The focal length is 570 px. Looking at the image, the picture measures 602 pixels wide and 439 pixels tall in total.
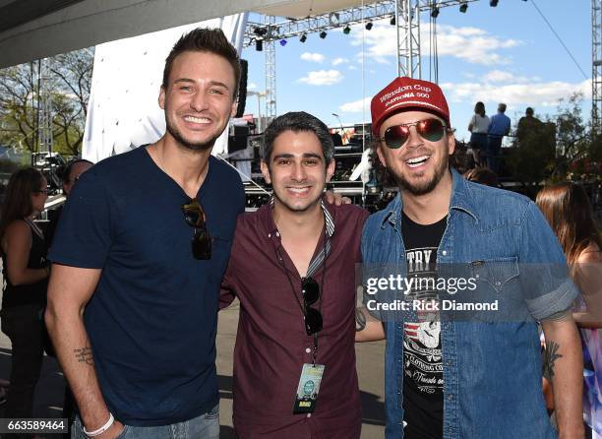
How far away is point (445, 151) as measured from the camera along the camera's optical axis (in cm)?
217

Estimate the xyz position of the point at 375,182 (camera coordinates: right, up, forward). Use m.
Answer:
(1.89, 0.94, 14.45)

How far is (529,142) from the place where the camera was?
16516 millimetres

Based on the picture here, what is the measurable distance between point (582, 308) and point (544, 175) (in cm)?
1585

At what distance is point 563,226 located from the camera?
3160mm

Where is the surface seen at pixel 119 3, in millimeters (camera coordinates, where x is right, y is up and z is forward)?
(-1384, 1647, 4324)

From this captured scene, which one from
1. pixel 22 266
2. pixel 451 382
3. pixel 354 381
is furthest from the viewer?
pixel 22 266

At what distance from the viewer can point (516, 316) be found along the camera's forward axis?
1978mm

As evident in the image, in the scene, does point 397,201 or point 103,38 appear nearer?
point 397,201

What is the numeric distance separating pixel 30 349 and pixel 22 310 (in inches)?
11.1

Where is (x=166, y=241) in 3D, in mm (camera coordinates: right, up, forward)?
(-483, -80, 2041)

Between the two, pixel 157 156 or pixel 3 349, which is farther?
pixel 3 349

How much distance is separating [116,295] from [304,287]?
2.40 ft

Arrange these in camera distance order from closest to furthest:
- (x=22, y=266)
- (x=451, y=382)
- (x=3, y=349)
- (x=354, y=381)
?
1. (x=451, y=382)
2. (x=354, y=381)
3. (x=22, y=266)
4. (x=3, y=349)

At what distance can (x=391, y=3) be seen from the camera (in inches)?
926

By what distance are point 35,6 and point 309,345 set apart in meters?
4.04

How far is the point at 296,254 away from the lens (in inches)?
97.0

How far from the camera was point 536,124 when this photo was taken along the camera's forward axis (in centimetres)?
1698

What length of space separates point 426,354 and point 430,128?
846 mm

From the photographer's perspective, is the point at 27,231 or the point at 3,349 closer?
the point at 27,231

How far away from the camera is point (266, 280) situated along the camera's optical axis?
2355mm

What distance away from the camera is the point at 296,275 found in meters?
2.35

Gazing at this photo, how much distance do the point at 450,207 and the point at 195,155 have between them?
1.00 meters
